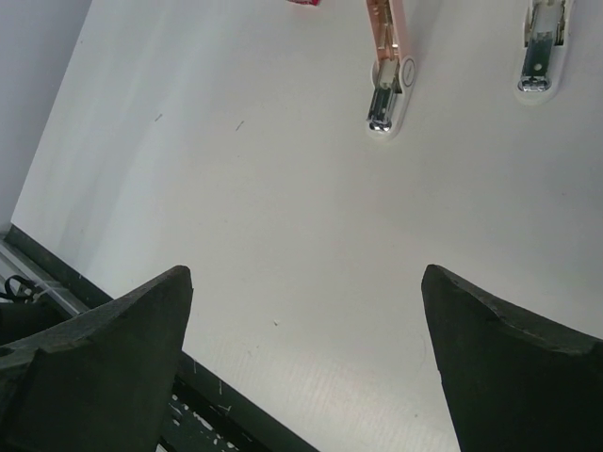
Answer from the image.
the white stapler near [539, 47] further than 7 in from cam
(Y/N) Y
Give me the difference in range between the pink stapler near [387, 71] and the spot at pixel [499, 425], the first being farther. 8.7 in
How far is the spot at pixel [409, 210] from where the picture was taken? 11.8 in
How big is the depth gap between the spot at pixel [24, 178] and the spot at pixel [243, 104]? 12.5 in
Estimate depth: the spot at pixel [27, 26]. 27.1 in
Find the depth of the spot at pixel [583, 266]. 9.1 in
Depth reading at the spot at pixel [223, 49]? 18.2 in
